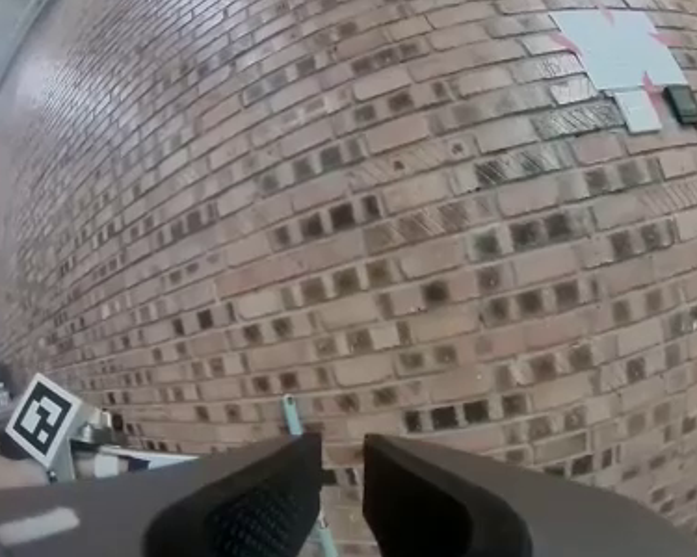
Q: What's the camera depth reading for the mop handle at (294, 424) in centimeters?
A: ~56.7cm.
Q: What's the camera depth reading for point (588, 294) in centimeters?
A: ~41.5cm.
Q: What's the camera depth reading for point (513, 69) in centimeters?
A: ~43.9cm.
Q: What's the camera depth reading for point (460, 112) in centimeters?
A: ~47.1cm.
Q: What's the camera depth reading for point (391, 182) in centimeters?
A: ~50.9cm.
Q: What's the camera depth reading for point (300, 184) in centimeters?
A: ~56.0cm.
Q: What's the range from the camera to point (575, 279) in centimeters?
A: ~42.2cm.
